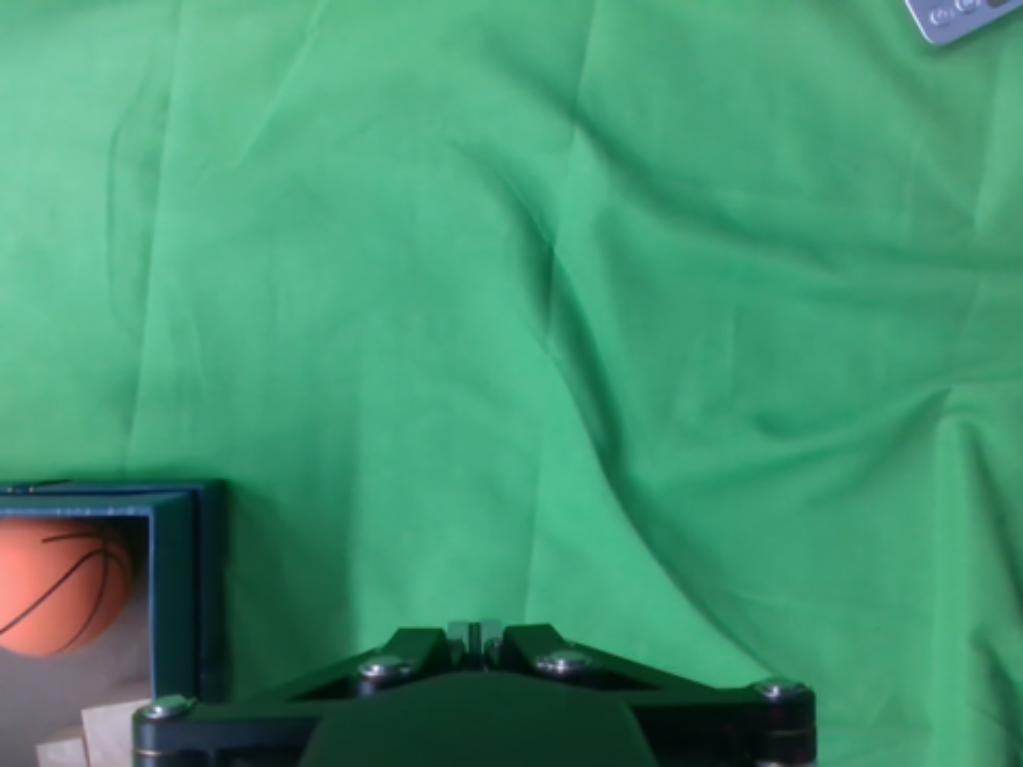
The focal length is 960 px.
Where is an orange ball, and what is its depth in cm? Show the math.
Location: (47, 572)
Opposite edges: (47, 520), (47, 655)
Size in the image = 655 - 520 = 135 px
True size: about 4.9 cm
Depth = focal length * true size / size in the image = 960 * 4.9 / 135 = 34.8 cm
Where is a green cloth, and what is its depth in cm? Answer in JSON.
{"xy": [629, 301], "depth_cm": 42.5}
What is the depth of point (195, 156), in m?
0.426
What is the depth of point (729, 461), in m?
0.425
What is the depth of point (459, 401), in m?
0.425
